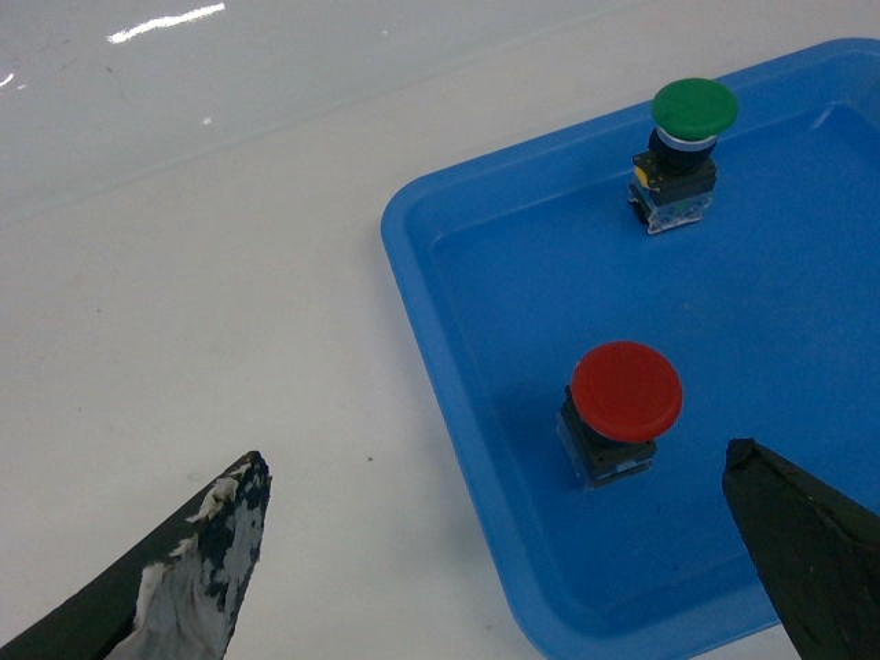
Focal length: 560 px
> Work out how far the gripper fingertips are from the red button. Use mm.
110
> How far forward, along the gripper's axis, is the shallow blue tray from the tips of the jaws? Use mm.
224
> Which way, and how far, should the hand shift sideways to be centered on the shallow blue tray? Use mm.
right 36
